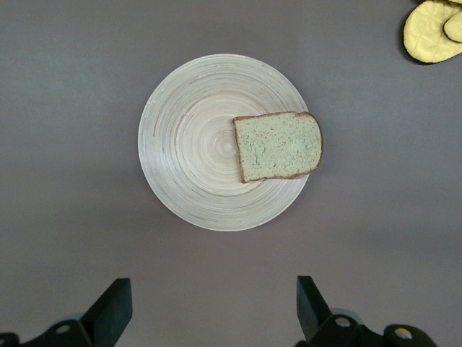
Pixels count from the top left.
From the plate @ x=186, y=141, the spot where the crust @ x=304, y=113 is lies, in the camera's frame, 0.200m right, 0.037m up and 0.058m back.
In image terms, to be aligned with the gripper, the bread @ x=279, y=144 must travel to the left.
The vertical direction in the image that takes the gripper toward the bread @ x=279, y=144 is up.
